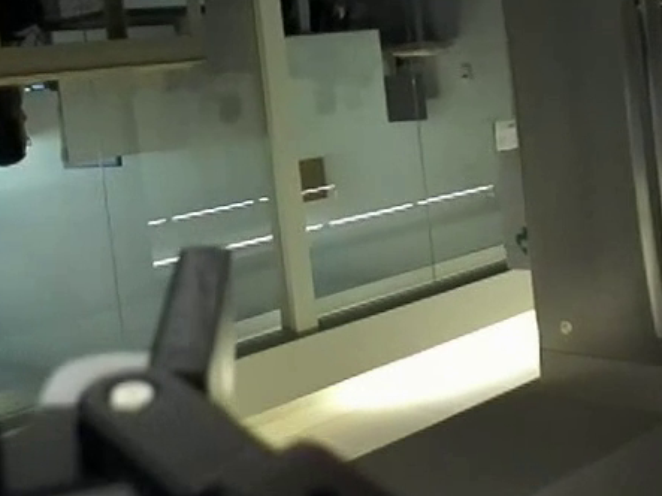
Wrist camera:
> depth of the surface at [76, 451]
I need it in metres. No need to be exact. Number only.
0.11
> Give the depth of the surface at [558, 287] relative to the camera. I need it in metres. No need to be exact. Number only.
4.10
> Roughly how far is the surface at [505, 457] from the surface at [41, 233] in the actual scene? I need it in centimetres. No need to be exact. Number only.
247
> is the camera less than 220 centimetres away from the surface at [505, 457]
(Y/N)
N
